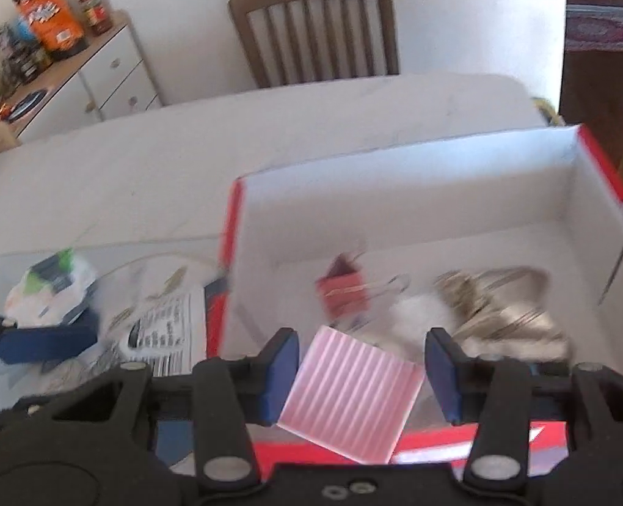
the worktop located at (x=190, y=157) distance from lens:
22.2 inches
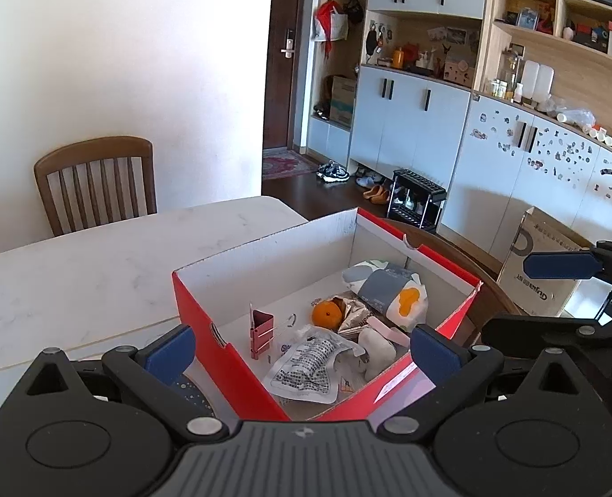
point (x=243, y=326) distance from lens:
16.0 inches
